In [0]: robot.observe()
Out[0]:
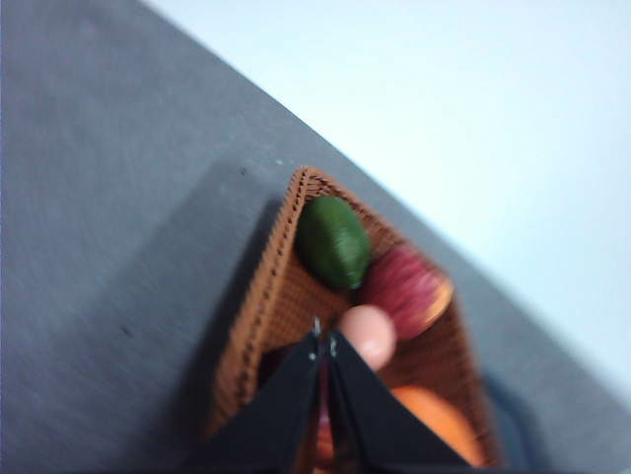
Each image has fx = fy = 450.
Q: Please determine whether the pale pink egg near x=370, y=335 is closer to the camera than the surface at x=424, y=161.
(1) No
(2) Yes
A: 2
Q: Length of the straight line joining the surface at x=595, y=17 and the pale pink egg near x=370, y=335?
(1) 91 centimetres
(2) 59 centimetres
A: 2
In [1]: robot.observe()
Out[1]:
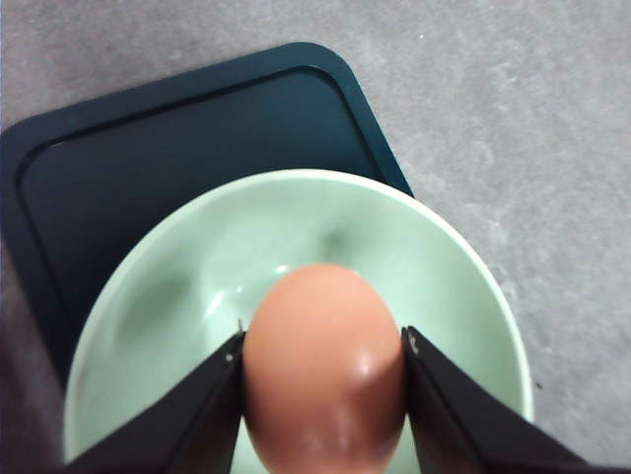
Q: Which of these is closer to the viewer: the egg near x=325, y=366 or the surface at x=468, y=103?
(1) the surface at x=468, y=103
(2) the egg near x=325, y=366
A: 2
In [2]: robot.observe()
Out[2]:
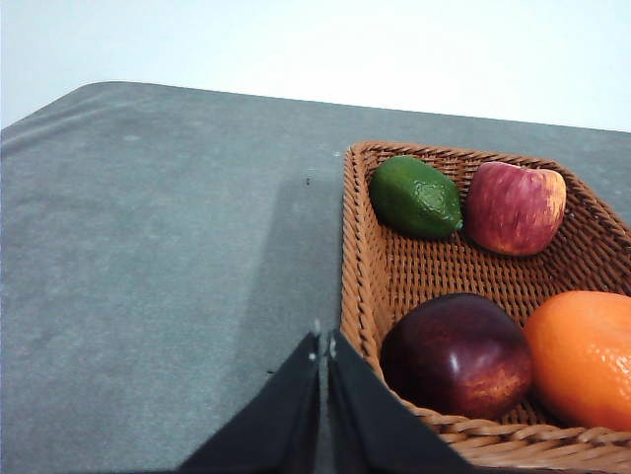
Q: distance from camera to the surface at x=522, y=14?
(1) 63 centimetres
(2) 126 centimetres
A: 1
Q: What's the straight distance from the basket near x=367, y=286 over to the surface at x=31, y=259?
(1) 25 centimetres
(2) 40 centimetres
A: 1
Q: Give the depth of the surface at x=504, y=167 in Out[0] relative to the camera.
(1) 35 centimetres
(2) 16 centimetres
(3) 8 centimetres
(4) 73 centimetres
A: 4
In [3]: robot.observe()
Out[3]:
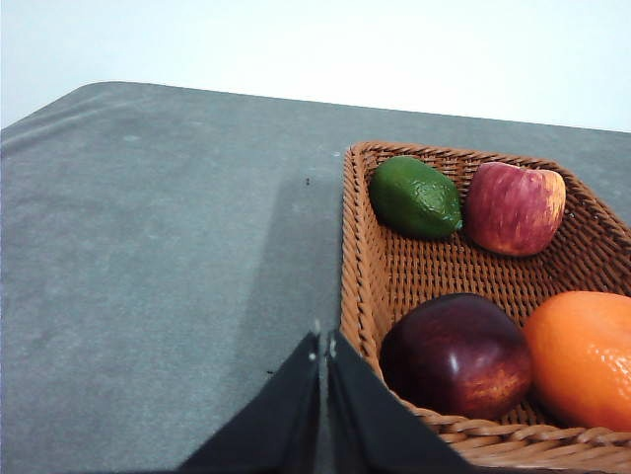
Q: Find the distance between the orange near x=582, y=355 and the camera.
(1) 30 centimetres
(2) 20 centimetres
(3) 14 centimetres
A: 2
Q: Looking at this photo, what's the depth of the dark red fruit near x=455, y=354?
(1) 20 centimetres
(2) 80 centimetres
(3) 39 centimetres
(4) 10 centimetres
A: 1
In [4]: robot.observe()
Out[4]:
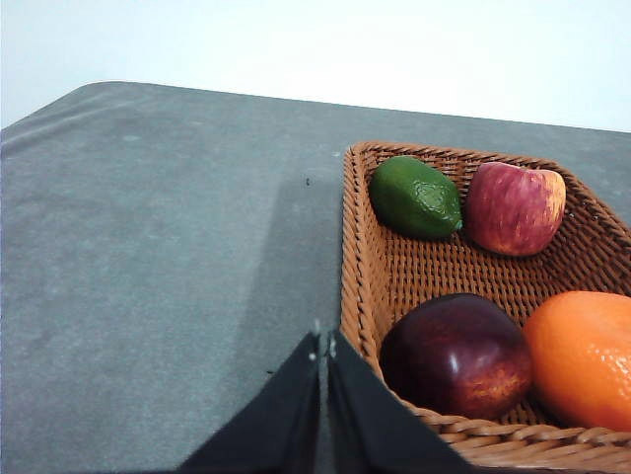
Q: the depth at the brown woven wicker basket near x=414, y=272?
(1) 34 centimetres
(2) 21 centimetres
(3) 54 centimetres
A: 1
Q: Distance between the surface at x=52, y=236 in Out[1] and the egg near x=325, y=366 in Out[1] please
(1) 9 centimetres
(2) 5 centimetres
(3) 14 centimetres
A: 3
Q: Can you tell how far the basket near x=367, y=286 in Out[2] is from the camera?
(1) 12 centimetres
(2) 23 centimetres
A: 2
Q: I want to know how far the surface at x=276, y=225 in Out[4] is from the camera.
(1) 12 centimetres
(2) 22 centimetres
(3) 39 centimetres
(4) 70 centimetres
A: 3
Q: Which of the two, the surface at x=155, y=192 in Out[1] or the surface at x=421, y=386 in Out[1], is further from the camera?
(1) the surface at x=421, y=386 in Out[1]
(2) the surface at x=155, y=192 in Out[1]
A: 2
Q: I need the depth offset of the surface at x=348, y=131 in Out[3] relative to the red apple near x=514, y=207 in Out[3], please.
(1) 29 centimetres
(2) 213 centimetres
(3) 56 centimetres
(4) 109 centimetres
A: 1
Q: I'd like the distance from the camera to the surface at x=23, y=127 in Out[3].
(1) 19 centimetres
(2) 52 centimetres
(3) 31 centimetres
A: 2
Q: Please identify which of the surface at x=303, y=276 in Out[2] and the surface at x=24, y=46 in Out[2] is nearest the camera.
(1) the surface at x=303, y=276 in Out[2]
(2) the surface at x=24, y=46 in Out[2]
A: 1
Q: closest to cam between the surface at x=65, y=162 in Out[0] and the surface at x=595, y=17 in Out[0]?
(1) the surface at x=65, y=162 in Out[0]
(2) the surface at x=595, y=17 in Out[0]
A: 1
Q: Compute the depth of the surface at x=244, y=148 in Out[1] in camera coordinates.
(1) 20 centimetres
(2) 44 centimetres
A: 1
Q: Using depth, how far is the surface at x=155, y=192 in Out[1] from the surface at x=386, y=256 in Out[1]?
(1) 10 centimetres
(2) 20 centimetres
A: 1
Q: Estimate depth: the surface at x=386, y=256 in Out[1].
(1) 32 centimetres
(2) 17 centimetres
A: 2
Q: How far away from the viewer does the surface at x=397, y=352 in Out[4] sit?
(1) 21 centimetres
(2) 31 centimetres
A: 1
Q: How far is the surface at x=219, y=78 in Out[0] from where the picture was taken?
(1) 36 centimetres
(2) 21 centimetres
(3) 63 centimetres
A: 3
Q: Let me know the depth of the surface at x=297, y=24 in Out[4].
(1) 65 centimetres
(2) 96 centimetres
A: 1
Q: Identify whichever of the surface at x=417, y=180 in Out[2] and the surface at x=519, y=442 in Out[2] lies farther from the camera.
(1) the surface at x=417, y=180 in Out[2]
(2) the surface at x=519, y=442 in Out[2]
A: 1
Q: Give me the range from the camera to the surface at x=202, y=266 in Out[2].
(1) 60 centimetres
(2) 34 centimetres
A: 2
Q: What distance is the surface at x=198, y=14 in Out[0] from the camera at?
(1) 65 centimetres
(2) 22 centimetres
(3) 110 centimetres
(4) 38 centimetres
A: 1
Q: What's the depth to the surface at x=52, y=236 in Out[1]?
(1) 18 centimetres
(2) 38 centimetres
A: 1
